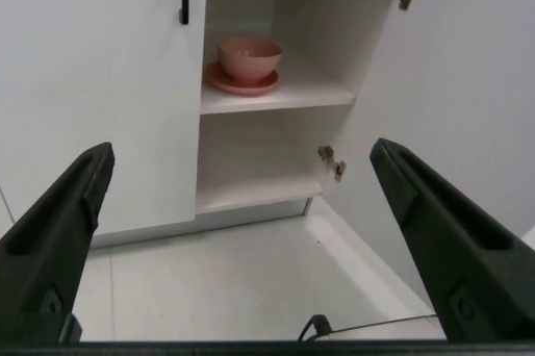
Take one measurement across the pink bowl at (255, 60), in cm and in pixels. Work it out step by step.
Physical size ~ 12.4 cm
Opposite edges: (220, 60), (279, 60)
Apparent size = 279 - 220 = 59 px
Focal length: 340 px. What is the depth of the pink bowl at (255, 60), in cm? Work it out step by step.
Depth = focal length * physical size / apparent size = 340 * 12.4 / 59 = 71.5 cm
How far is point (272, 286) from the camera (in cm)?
81.1
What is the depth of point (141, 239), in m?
0.869
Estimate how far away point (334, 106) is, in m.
0.822
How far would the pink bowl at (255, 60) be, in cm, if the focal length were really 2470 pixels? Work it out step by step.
Depth = focal length * physical size / apparent size = 2470 * 12.4 / 59 = 519.1 cm
